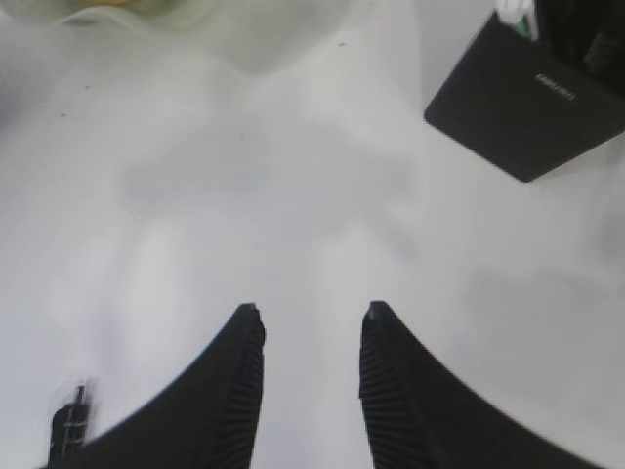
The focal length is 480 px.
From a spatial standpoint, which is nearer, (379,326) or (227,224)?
(379,326)

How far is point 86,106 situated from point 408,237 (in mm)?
200

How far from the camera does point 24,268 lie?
0.843 feet

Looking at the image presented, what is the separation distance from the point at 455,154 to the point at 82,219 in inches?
8.46

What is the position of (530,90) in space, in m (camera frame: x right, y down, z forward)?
(0.095, -0.055, 0.213)

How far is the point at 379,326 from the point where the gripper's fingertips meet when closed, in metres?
0.025

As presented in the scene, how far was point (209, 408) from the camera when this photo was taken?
7.3 centimetres

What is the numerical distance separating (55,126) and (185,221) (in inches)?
3.64

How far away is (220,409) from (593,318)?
260mm

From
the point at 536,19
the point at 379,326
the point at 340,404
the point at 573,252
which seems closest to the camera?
the point at 379,326

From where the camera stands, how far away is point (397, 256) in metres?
0.270

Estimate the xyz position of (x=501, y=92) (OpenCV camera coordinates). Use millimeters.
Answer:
(87, -58, 225)

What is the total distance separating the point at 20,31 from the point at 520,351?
339 mm

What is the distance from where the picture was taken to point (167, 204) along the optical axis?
268 millimetres

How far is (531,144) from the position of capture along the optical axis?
247 mm

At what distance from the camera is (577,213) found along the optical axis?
0.922ft

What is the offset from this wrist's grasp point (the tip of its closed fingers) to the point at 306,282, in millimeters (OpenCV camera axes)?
(-3, 12, 142)

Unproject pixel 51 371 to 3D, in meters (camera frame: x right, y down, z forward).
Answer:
(-0.134, 0.080, 0.246)

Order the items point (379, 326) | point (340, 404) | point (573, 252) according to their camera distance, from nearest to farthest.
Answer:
point (379, 326)
point (340, 404)
point (573, 252)

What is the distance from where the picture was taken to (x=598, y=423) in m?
0.257

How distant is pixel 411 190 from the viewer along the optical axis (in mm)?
278

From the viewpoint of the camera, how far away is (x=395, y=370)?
85 millimetres

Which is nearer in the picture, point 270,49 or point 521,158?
point 521,158

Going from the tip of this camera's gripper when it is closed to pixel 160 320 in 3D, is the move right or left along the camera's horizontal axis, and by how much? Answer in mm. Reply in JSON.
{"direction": "left", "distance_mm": 80}

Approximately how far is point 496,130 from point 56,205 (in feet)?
0.790

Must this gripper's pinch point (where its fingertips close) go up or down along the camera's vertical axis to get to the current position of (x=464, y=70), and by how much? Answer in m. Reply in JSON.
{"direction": "up", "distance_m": 0.094}

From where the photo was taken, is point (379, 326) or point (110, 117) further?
point (110, 117)
